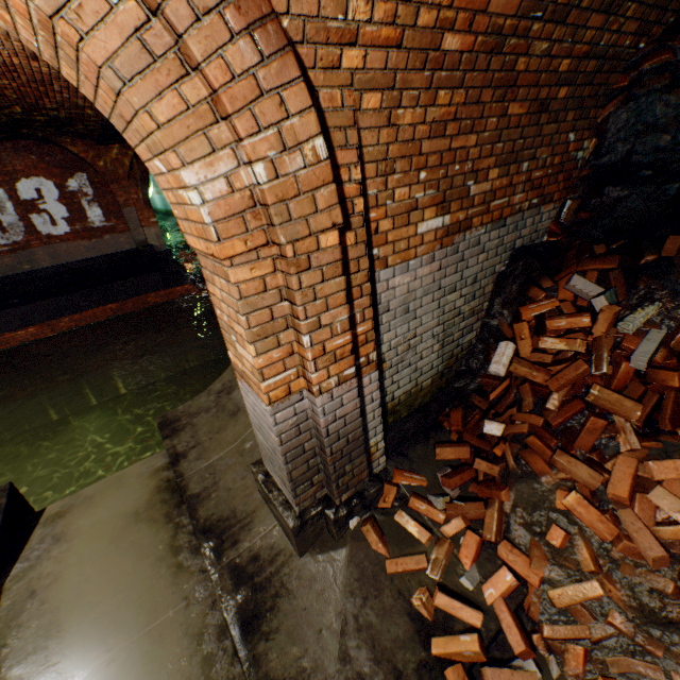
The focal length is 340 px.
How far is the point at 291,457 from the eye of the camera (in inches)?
99.8

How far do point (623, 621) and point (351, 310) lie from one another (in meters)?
2.59

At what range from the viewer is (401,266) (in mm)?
2713

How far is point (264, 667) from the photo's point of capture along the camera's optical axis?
2.29 metres

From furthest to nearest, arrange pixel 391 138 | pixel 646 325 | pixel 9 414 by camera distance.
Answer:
pixel 9 414 → pixel 646 325 → pixel 391 138

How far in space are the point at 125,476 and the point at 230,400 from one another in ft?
5.30

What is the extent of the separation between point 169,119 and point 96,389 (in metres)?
14.7

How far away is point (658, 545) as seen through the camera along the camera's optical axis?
2029 millimetres

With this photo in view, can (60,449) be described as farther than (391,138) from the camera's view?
Yes

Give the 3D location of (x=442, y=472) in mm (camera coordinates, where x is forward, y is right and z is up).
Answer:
(3129, 944, -1217)

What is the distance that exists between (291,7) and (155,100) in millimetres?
711

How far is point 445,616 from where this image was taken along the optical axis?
2.40 m

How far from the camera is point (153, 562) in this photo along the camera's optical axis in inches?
124

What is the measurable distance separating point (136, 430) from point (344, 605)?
503 inches

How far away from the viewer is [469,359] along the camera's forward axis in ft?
12.3

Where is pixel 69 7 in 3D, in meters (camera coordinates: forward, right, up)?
(1.19, -0.95, 1.17)

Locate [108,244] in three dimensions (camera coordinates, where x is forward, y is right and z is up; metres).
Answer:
(13.62, -9.26, 3.81)

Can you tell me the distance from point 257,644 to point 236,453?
1.90 metres

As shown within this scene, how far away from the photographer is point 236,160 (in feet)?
5.38

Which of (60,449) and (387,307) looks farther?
(60,449)

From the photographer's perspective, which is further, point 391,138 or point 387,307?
point 387,307

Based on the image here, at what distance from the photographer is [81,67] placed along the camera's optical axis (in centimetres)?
144

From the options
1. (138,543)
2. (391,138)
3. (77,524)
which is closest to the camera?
(391,138)
